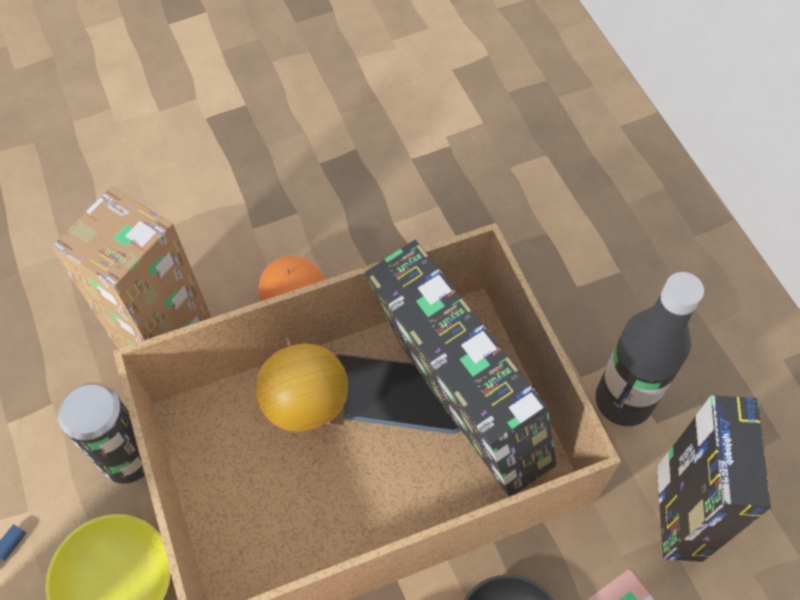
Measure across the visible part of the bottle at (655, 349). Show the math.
Physical size: about 5.7 cm
Endpoints: (622, 333), (682, 363)
Apparent size = sqrt((682 - 622)^2 + (363 - 333)^2) = 67 px
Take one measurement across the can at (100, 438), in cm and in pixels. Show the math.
Physical size: about 5.3 cm
Endpoints: (85, 454), (128, 413)
Apparent size = sqrt((128 - 85)^2 + (454 - 413)^2) = 59 px
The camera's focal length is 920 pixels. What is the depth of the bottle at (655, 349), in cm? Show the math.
Distance from the camera = focal length * physical size / apparent size = 920 * 5.7 / 67 = 78.3 cm
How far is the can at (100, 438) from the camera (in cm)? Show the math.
Distance from the camera = focal length * physical size / apparent size = 920 * 5.3 / 59 = 82.6 cm
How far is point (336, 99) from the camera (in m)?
1.12
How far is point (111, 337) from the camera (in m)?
0.94
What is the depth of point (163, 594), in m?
0.82
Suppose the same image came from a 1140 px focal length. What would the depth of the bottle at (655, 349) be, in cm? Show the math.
Distance from the camera = focal length * physical size / apparent size = 1140 * 5.7 / 67 = 97.0 cm
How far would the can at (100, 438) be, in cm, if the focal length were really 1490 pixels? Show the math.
Distance from the camera = focal length * physical size / apparent size = 1490 * 5.3 / 59 = 133.8 cm
